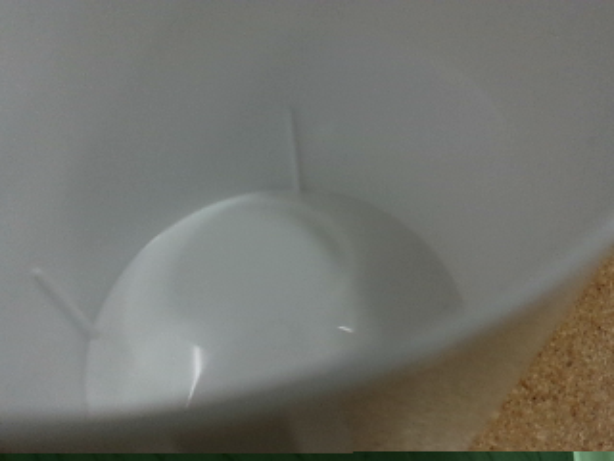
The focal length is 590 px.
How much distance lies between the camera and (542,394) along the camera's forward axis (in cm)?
17.0

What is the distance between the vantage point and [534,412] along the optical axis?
16.8 cm

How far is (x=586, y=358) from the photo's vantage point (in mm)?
177

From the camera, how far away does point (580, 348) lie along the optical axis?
17.8cm

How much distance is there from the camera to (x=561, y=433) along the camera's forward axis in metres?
0.164

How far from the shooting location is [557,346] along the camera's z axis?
0.586 feet

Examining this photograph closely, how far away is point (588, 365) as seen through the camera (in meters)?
0.175

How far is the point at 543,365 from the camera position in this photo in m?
0.175
